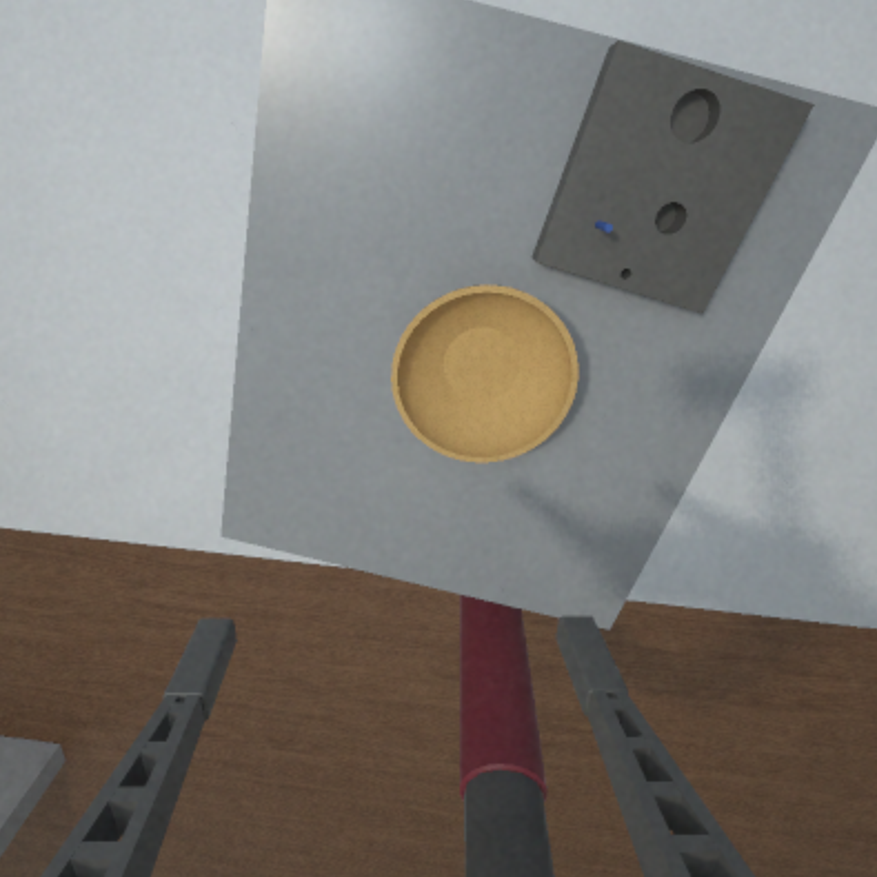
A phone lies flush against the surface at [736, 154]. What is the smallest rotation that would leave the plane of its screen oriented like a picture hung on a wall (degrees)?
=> About 90°.
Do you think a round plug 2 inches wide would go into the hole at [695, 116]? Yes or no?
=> No.
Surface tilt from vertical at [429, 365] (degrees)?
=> About 57°.
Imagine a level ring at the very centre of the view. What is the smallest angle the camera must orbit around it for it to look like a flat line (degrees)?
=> About 65°.
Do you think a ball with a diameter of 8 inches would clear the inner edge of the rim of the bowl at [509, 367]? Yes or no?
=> No.
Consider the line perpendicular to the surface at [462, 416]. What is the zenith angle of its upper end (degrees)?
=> About 35°.
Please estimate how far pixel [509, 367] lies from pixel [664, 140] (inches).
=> About 6 inches.
